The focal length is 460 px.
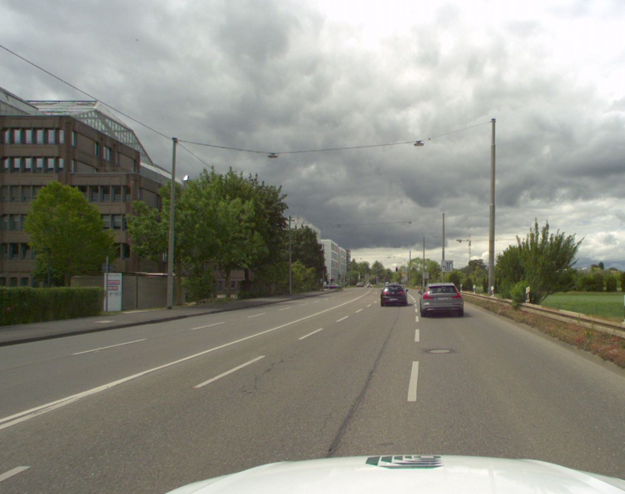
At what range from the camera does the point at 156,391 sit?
698cm

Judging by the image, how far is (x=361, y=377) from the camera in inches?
287

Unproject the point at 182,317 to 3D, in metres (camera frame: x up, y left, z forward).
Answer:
(-3.50, 6.15, 24.22)

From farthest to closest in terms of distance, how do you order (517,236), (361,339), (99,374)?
(517,236), (361,339), (99,374)

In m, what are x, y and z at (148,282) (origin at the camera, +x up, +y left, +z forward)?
(-2.48, 10.78, 34.16)

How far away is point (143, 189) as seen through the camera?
54.8 metres

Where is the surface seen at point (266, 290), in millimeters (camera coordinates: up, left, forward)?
(-4903, 4668, 53572)

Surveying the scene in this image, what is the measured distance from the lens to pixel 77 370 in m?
9.21

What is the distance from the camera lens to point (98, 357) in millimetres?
11153

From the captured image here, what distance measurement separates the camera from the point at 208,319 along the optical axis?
74.1 feet

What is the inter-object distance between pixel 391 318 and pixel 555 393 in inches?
542

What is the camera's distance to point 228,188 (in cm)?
5132

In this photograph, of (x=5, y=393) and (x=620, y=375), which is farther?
(x=5, y=393)

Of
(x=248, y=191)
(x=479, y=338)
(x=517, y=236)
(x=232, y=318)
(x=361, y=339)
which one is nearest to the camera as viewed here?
(x=479, y=338)

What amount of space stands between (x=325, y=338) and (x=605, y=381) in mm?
7739

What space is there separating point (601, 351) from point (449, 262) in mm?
51344

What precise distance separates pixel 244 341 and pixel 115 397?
5.92 metres

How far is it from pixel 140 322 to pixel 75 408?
597 inches

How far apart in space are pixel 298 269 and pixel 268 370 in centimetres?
5976

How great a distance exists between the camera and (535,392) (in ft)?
18.2

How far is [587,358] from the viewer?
7.70 meters

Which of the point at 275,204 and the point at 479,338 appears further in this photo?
the point at 275,204

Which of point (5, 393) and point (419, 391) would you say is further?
point (5, 393)
